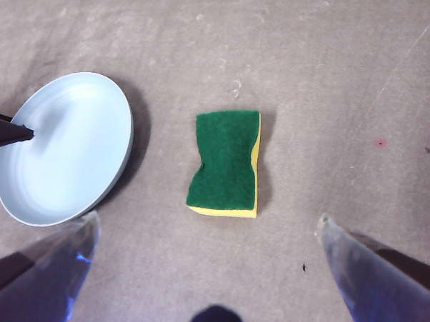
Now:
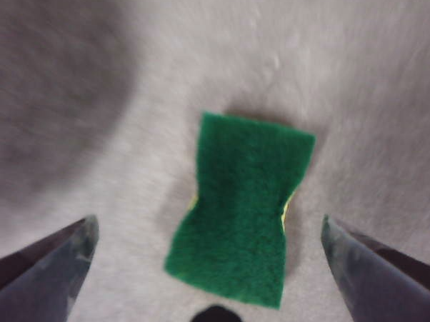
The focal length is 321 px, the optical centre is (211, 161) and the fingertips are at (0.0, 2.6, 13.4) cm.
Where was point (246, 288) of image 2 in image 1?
[232, 200]
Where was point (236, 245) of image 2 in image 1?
[224, 178]
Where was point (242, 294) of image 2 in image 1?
[231, 203]
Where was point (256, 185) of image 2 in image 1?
[230, 144]
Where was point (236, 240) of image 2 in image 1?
[223, 176]
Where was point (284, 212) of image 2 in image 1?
[252, 159]
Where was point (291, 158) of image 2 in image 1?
[248, 125]
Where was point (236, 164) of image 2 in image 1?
[217, 136]
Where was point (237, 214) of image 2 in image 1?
[222, 162]
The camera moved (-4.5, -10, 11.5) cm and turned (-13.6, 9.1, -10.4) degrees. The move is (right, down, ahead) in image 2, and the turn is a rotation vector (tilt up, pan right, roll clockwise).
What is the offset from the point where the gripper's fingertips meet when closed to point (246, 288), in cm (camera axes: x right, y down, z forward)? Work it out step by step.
Same point in image 1: (232, 200)
Lens distortion: small
With the camera's turn undone = (232, 200) rotated by (13.6, -9.1, 10.4) degrees = (180, 122)
Disparity in y = 122 - 288 = -166 px
Pixels from centre = 122 - 161 = -39 px
Depth = (focal length * move down - pixels from centre * move ahead) / disparity = (321 * (-10) - (-39) * 11.5) / (-166) = (-3210 - (-448.5)) / (-166) = -2761.5 / (-166) = 16.6 cm
Right of the camera = (x - centre x) * depth / focal length = (246 - 211) * 16.6 / 321 = 1.8 cm
Down from the camera = (y - centre y) * depth / focal length = (288 - 161) * 16.6 / 321 = 6.6 cm
Offset = (right, down, depth) - fingertips = (1.8, 6.6, 16.6) - (0.0, 2.6, 13.4) = (1.8, 4.0, 3.2) cm
Between the fingers? no
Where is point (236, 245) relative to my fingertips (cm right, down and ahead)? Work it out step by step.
Same point in image 1: (224, 178)
Lens distortion: small
With the camera's turn undone = (224, 178) rotated by (13.6, -9.1, 10.4) degrees = (176, 99)
Disparity in y = 99 - 245 = -146 px
Pixels from centre = 99 - 161 = -62 px
Depth = (focal length * move down - pixels from centre * move ahead) / disparity = (321 * (-10) - (-62) * 11.5) / (-146) = (-3210 - (-713)) / (-146) = -2497 / (-146) = 17.1 cm
Right of the camera = (x - centre x) * depth / focal length = (236 - 211) * 17.1 / 321 = 1.3 cm
Down from the camera = (y - centre y) * depth / focal length = (245 - 161) * 17.1 / 321 = 4.5 cm
Offset = (right, down, depth) - fingertips = (1.3, 4.5, 17.1) - (0.0, 2.6, 13.4) = (1.3, 1.9, 3.7) cm
Between the fingers? no
